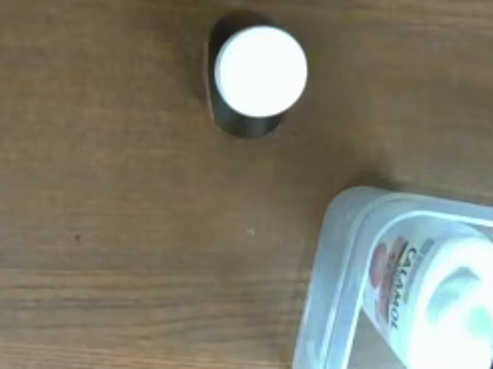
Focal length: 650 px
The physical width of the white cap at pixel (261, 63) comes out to three centimetres.
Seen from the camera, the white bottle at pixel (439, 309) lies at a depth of twenty-three centimetres.
